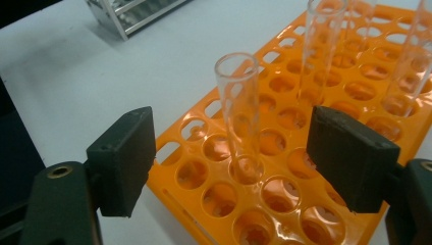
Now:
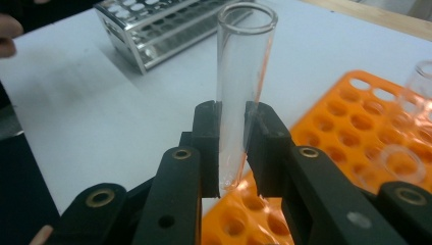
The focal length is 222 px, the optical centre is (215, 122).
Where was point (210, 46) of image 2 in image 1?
[191, 10]
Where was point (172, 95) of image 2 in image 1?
[152, 54]
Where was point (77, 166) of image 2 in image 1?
[60, 123]
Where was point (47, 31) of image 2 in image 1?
[35, 16]
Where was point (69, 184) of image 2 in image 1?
[52, 137]
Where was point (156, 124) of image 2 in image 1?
[136, 79]
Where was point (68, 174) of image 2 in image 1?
[51, 129]
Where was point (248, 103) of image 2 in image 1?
moved
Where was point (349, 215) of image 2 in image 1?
on the gripper
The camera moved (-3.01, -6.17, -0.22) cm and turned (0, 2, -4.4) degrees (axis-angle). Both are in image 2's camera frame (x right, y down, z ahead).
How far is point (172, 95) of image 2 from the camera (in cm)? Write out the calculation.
In image 1: (152, 54)
Lens distortion: small
Without the rotation = (152, 54) rotated by (0, -2, 4.4) degrees = (149, 48)
Disparity in y = 48 - 95 = -47 px
Pixels from centre = 48 - 122 = -74 px
Depth = (focal length × move down - pixels from centre × move ahead) / disparity = (222 × (-6.17) - (-74) × (-0.22)) / (-47) = (-1369.74 - 16.28) / (-47) = -1386.02 / (-47) = 29.5 cm
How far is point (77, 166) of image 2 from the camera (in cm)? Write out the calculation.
In image 1: (60, 123)
Lens distortion: small
Without the rotation = (60, 123) rotated by (0, -2, 4.4) degrees = (49, 111)
Disparity in y = 111 - 166 = -55 px
Pixels from centre = 111 - 122 = -11 px
Depth = (focal length × move down - pixels from centre × move ahead) / disparity = (222 × (-6.17) - (-11) × (-0.22)) / (-55) = (-1369.74 - 2.42) / (-55) = -1372.16 / (-55) = 24.9 cm
